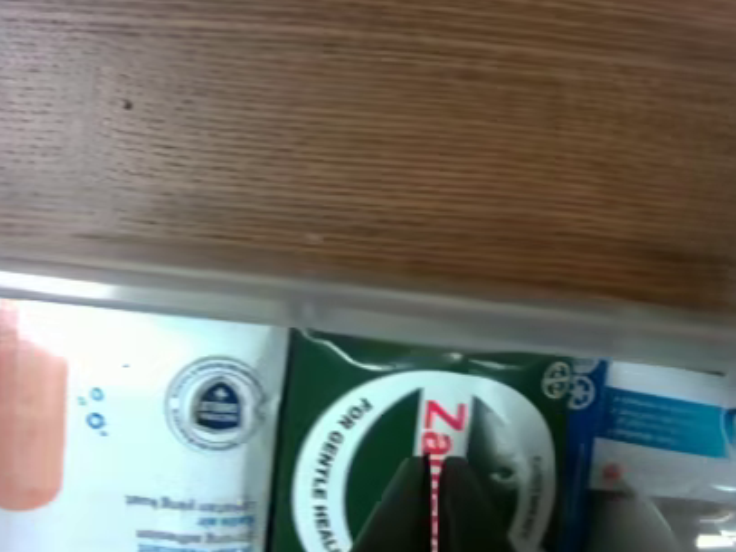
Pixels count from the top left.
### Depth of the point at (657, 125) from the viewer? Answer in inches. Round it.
Roughly 7 inches.

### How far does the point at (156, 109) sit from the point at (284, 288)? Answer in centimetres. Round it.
Roughly 6 centimetres.

